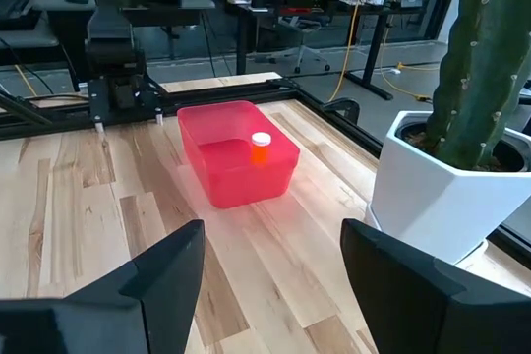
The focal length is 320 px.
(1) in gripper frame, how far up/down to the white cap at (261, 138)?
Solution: down 0.047 meters
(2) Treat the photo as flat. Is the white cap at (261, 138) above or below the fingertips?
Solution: above
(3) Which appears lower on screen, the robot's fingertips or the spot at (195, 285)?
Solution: the spot at (195, 285)
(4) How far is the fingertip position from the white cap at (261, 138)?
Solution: ~0.337 meters
